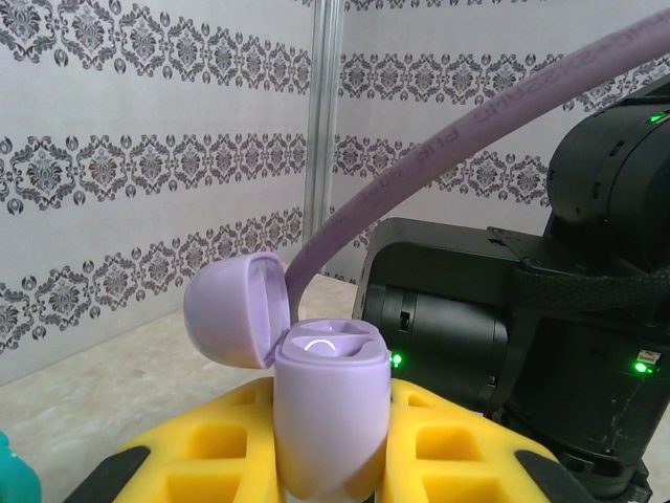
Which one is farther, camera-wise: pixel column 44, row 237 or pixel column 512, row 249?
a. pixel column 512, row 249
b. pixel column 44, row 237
b. pixel column 44, row 237
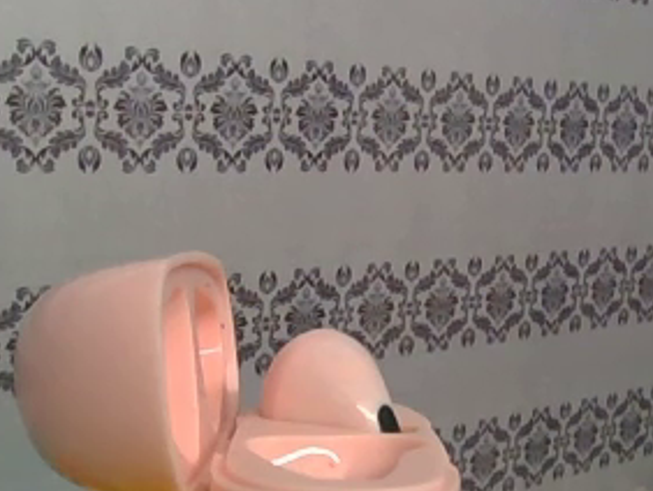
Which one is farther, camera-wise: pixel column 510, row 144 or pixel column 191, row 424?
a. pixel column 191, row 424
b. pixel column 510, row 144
b. pixel column 510, row 144
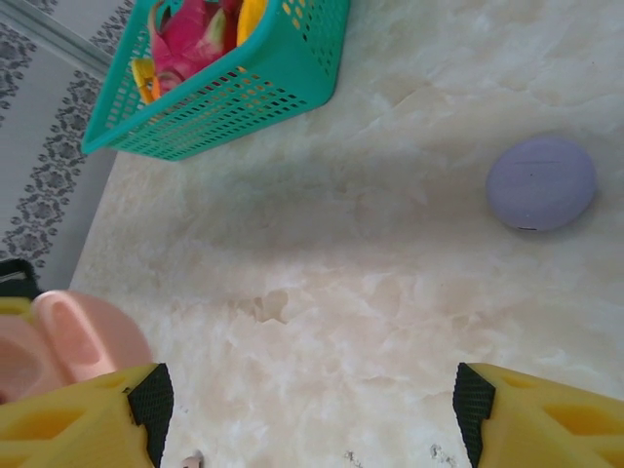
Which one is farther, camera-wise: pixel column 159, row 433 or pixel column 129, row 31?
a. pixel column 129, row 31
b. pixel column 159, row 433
a. pixel column 129, row 31
